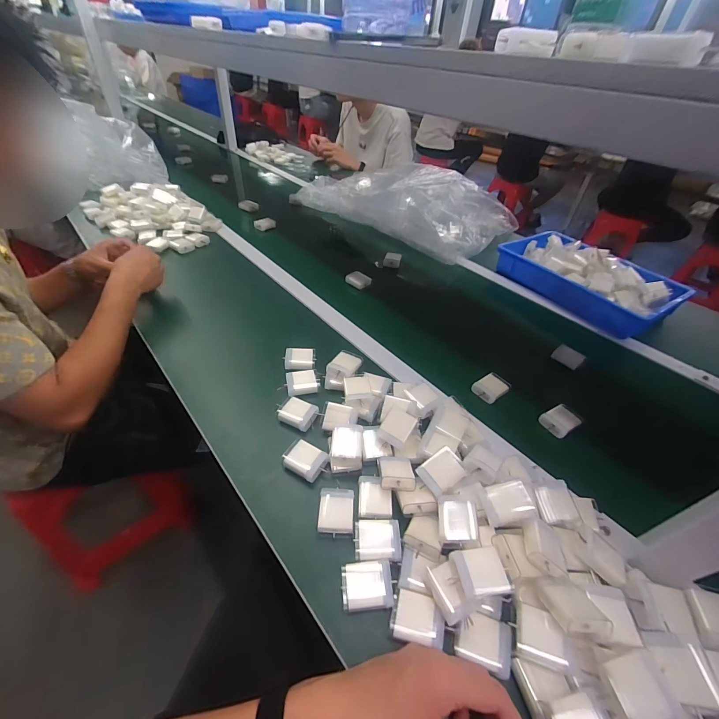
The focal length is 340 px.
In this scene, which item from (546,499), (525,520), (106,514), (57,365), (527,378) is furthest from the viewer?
(106,514)

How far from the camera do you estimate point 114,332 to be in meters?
0.600

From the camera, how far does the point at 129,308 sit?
0.629m

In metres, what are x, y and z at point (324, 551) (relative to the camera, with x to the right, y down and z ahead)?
(-0.039, 0.215, 0.385)

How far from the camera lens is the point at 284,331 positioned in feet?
2.361

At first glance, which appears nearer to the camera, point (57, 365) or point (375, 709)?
point (375, 709)

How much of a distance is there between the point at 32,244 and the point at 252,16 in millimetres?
1572

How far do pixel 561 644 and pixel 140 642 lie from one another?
3.200 ft

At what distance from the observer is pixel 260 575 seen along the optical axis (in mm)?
449

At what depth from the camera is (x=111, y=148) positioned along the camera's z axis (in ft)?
3.818

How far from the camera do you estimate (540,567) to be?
0.342m

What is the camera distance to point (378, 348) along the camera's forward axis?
0.634 m

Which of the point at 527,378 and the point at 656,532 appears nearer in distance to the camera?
the point at 656,532

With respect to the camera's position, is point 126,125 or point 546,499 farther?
point 126,125

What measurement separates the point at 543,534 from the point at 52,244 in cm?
206.8

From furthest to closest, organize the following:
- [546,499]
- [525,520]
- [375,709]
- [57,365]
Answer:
[57,365] → [546,499] → [525,520] → [375,709]

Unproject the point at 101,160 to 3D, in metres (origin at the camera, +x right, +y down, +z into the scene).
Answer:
(-0.847, -0.652, 1.127)

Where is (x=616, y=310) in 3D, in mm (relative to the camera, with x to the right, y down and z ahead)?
(543, -104, 725)

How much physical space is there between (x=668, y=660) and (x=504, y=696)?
17.7cm

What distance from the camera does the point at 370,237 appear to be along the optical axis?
1078 mm

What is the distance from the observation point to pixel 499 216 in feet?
3.673

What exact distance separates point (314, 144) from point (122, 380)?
1364mm

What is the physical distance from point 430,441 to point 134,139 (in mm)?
1474
